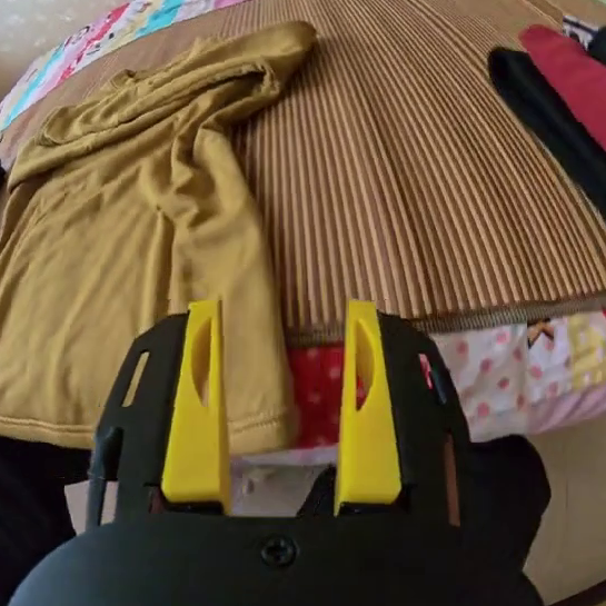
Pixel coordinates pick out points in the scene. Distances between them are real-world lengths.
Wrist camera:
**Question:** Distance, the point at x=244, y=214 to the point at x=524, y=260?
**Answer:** Roughly 10.0 inches.

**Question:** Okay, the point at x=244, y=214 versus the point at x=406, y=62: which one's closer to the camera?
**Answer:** Going with the point at x=244, y=214.

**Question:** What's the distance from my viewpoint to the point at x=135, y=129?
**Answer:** Around 14.1 inches.

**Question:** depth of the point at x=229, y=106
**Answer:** The depth is 13.7 inches.

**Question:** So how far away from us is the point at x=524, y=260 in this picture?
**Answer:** About 9.2 inches from the camera.

